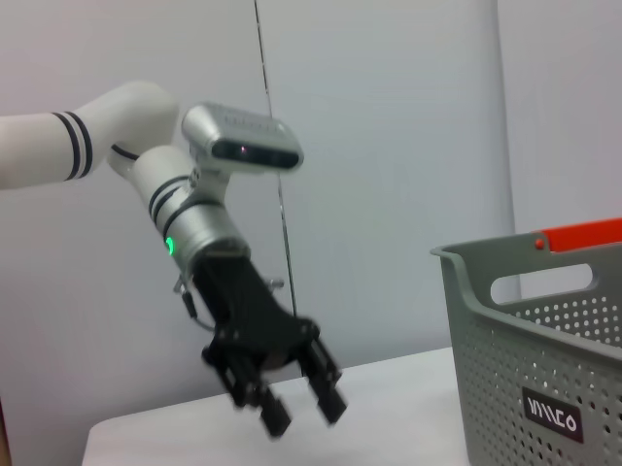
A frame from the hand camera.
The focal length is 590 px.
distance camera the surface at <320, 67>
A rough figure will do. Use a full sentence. The depth of the surface at <320, 67> is 853 millimetres.
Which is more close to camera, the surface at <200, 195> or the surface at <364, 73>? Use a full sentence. Comparing how far the surface at <200, 195> and the surface at <364, 73> are from the camera, the nearer is the surface at <200, 195>.
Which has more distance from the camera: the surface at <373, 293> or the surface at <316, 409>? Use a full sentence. Looking at the surface at <316, 409> and the surface at <373, 293>, the one further back is the surface at <373, 293>.
